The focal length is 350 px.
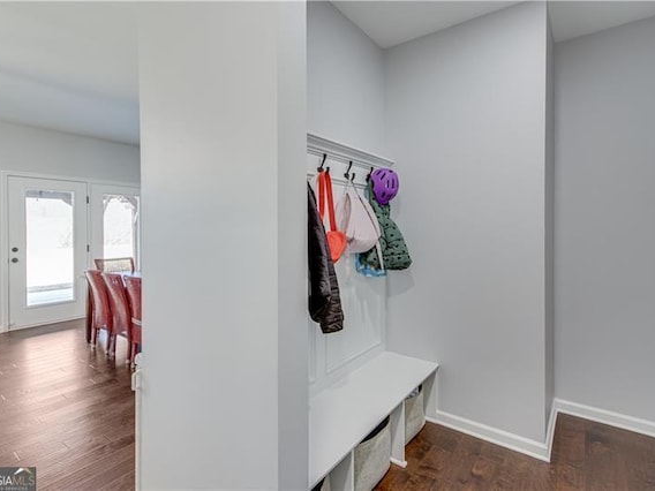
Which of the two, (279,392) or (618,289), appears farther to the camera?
(618,289)

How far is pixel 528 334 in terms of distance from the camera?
6.59ft

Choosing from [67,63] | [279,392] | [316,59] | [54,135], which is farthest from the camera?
[54,135]

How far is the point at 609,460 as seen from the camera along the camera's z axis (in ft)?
6.29

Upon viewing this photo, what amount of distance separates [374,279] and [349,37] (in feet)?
5.24

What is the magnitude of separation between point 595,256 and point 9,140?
253 inches

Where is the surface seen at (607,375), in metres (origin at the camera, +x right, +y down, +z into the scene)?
(1.89, 0.87, 2.31)

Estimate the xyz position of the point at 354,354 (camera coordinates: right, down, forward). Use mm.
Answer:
(181, 720, 2294)

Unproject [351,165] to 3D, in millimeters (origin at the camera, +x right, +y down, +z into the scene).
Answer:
(150, -504, 2179)

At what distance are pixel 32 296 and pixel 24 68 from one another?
317 cm

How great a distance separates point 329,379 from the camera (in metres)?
2.07

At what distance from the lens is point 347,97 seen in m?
2.16

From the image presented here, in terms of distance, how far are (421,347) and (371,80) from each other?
191cm

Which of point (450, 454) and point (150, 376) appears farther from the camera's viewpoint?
point (450, 454)

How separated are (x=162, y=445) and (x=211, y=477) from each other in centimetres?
34

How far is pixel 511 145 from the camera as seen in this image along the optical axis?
2032 mm

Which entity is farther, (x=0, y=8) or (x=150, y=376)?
(x=0, y=8)

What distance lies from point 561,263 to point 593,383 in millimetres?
840

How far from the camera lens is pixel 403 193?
250cm

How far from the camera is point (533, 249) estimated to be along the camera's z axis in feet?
6.49

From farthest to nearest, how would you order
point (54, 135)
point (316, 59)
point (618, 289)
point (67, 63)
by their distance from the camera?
point (54, 135) → point (67, 63) → point (618, 289) → point (316, 59)

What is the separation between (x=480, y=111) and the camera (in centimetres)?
214

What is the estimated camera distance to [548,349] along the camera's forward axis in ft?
7.08
